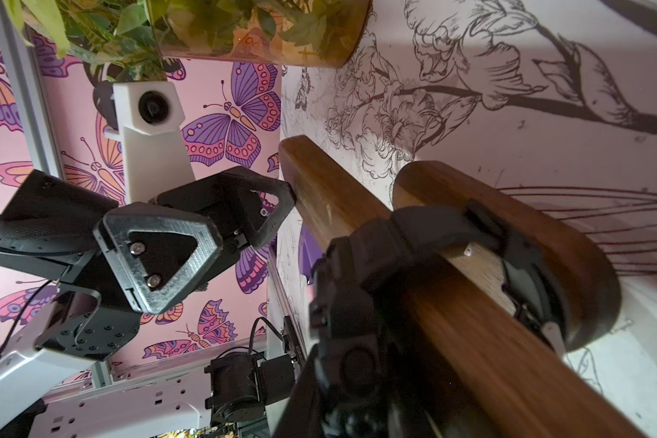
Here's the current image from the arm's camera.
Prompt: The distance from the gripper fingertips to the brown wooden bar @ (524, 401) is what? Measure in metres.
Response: Approximately 0.052 m

